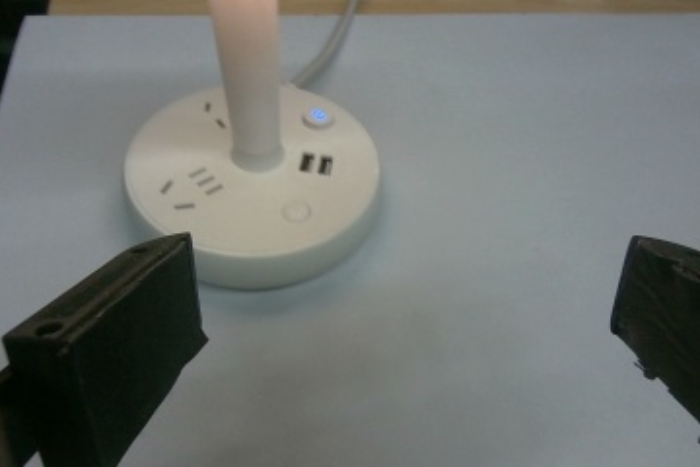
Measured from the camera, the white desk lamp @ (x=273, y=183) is 7 inches away.
